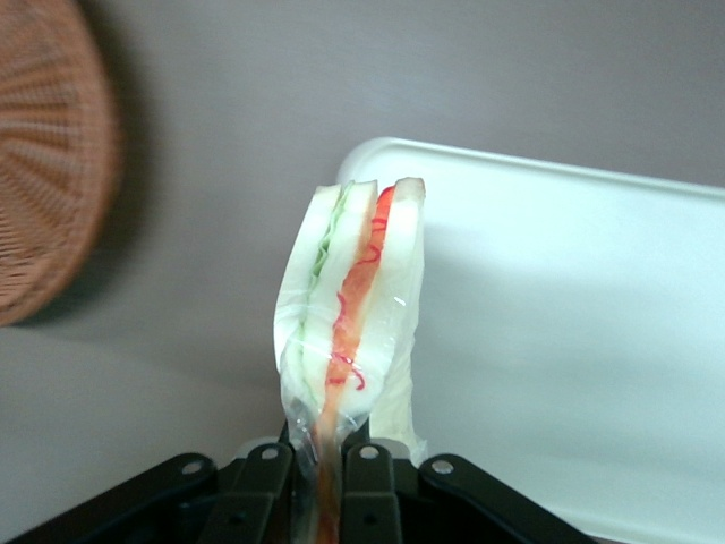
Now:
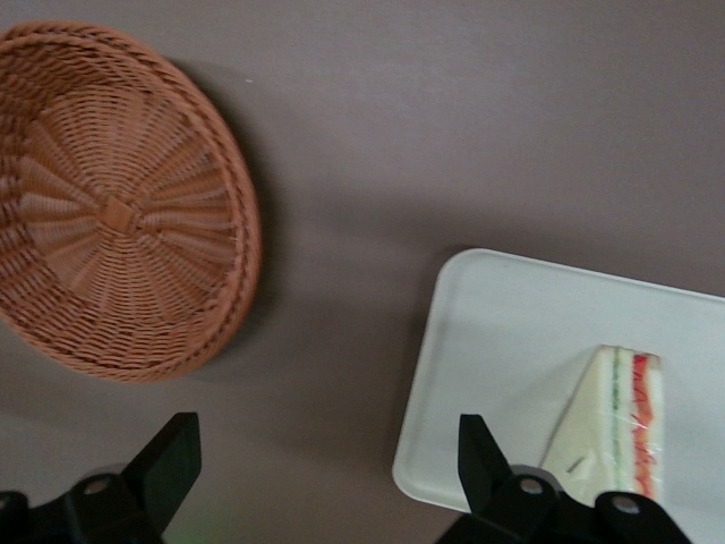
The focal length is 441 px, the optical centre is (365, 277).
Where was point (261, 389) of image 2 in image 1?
[145, 349]
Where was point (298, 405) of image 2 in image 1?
[191, 367]
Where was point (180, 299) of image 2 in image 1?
[37, 231]
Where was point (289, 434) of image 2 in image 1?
[183, 407]
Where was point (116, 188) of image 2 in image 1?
out of view
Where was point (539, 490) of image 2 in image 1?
on the gripper
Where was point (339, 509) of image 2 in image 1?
hidden
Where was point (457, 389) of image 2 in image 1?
hidden
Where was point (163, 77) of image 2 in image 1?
out of view
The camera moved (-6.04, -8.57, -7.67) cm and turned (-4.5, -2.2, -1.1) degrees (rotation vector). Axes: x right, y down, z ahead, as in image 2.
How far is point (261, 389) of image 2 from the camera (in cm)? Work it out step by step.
Same point in image 1: (145, 349)
Lens distortion: small
Without the rotation = (145, 349) rotated by (4.5, 2.2, 1.1) degrees = (167, 309)
Disparity in x = 167 - 261 = -94 px
Pixels from centre = 167 - 365 = -198 px
Depth = (focal length * move right - pixels from centre * move ahead) / disparity = (441 * (-6.04) - (-198) * (-7.67)) / (-94) = (-2663.64 - 1518.66) / (-94) = -4182.3 / (-94) = 44.5 cm
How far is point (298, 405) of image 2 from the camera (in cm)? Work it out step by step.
Same point in image 1: (191, 367)
Lens distortion: small
Without the rotation = (191, 367) rotated by (4.5, 2.2, 1.1) degrees = (211, 327)
Disparity in x = 211 - 298 = -87 px
Pixels from centre = 211 - 365 = -154 px
Depth = (focal length * move right - pixels from centre * move ahead) / disparity = (441 * (-6.04) - (-154) * (-7.67)) / (-87) = (-2663.64 - 1181.18) / (-87) = -3844.82 / (-87) = 44.2 cm
